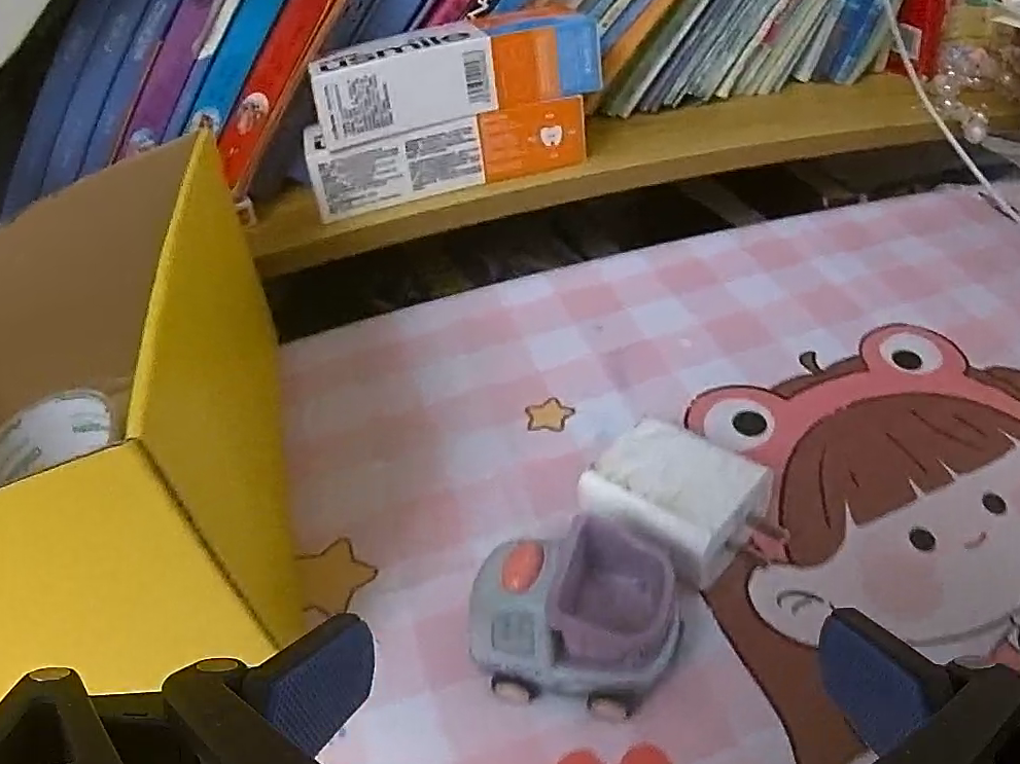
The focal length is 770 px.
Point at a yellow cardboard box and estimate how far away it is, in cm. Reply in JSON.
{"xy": [33, 549], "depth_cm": 14.1}
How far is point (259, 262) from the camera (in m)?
0.356
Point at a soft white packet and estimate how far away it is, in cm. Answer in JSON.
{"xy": [679, 498], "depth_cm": 24.1}
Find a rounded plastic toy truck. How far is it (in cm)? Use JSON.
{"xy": [578, 631], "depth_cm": 19.5}
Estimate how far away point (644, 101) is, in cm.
44.2
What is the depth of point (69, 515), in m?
0.141
